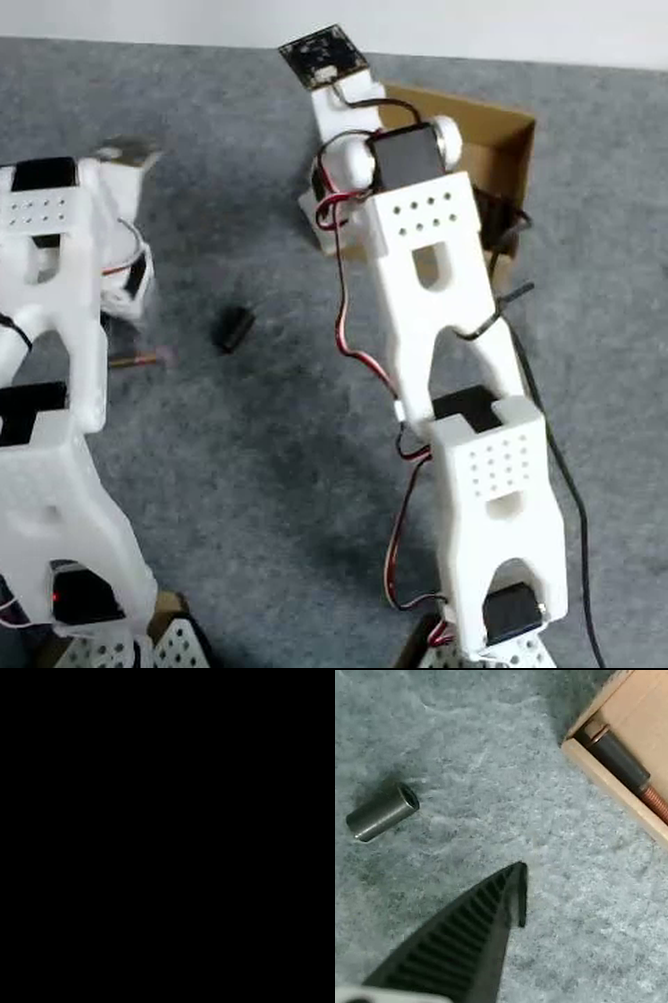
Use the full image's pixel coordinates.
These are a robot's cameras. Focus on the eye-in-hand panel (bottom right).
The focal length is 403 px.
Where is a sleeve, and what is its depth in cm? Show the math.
Position in the image: (382, 813)
Opposite edges: (372, 797), (392, 826)
Span in pixels = √((392 - 372)² + (826 - 797)²) = 35 px
Physical span ≈ 1.9 cm
Depth = focal length · physical span / span in pixels = 403 · 1.9 / 35 = 21.9 cm
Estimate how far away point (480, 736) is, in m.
0.223
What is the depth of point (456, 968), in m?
0.086
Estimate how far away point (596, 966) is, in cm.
23.5
